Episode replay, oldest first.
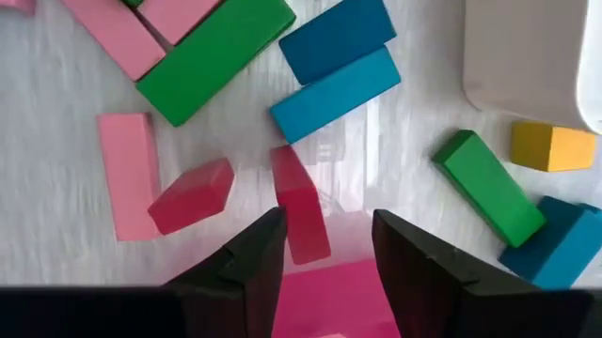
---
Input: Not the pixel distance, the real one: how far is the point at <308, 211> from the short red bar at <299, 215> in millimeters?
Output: I get 4 mm.
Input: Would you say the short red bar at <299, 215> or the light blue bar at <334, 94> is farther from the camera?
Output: Farther: the light blue bar
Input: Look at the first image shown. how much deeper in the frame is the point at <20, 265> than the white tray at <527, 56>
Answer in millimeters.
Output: Just about 52 mm.
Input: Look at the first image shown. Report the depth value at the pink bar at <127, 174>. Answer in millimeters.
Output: Roughly 173 mm from the viewpoint.
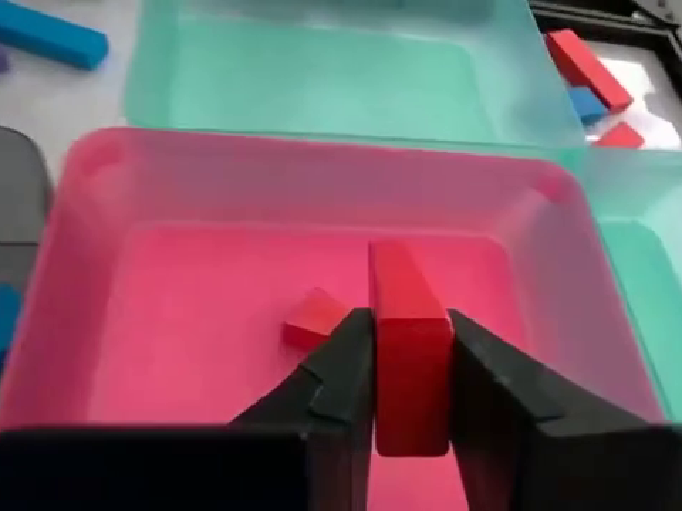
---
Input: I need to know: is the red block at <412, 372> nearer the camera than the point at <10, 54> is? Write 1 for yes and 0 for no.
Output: 1
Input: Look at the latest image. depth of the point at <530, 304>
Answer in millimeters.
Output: 276 mm, roughly.
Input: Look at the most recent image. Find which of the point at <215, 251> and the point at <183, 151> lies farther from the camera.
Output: The point at <215, 251>, it's more distant.
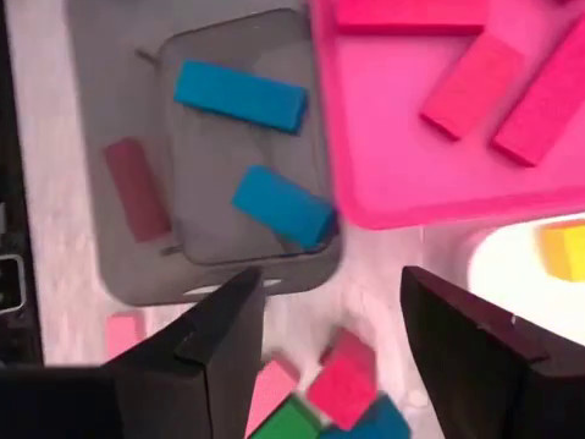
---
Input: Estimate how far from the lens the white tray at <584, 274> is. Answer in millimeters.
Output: 215 mm from the camera.
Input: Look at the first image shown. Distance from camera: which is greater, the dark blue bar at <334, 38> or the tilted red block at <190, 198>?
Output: the dark blue bar
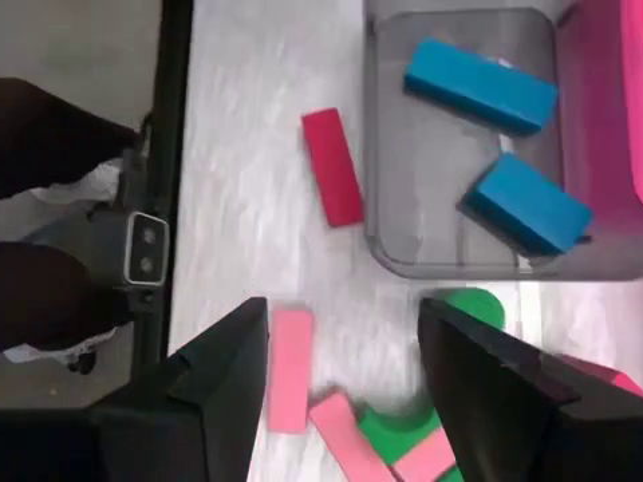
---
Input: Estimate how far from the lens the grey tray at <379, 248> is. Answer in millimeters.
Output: It's 282 mm away.
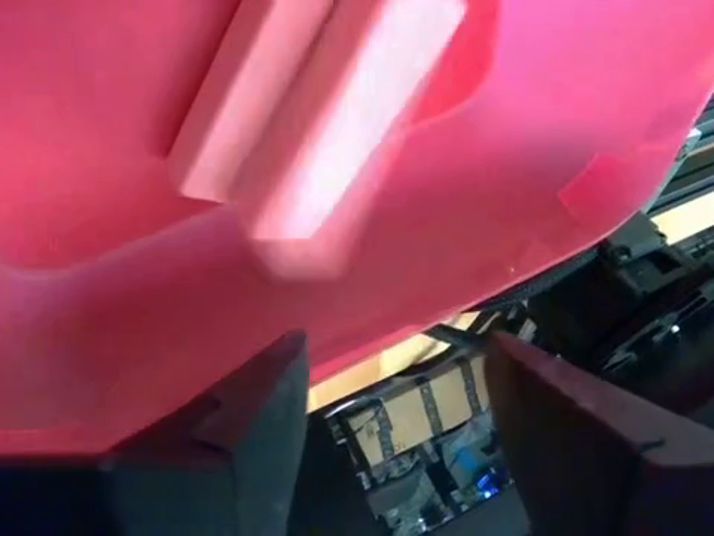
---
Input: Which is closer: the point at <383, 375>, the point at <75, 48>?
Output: Looks like the point at <75, 48>.
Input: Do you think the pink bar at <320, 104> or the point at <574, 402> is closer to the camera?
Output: Going with the point at <574, 402>.
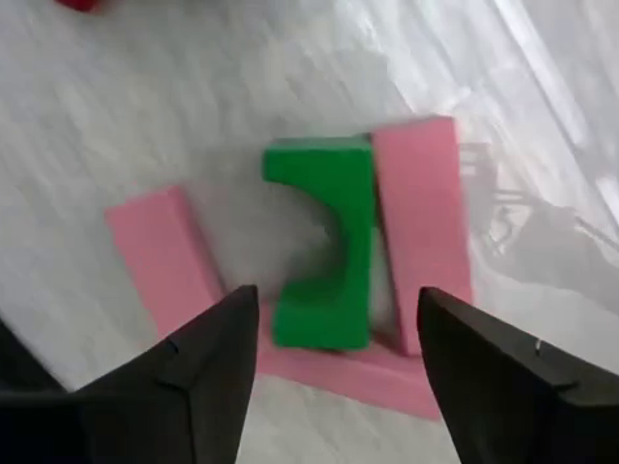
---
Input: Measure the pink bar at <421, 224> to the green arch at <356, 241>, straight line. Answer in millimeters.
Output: Just about 23 mm.
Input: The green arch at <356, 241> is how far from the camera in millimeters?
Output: Estimated at 122 mm.
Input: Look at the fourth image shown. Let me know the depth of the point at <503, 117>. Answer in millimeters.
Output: I'd say 276 mm.
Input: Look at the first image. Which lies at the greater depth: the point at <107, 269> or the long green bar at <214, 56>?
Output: The point at <107, 269> is further.
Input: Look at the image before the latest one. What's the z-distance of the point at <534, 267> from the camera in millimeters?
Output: I'd estimate 150 mm.
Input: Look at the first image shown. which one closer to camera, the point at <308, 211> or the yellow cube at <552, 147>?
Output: The point at <308, 211> is closest.
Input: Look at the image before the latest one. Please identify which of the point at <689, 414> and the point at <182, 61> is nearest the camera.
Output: The point at <182, 61>, by the look of it.
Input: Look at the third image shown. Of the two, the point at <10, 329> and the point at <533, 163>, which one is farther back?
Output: The point at <10, 329> is more distant.
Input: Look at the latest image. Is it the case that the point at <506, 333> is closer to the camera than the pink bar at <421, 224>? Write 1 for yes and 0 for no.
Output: 1
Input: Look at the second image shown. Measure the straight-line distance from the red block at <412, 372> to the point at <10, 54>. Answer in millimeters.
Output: Around 360 mm.
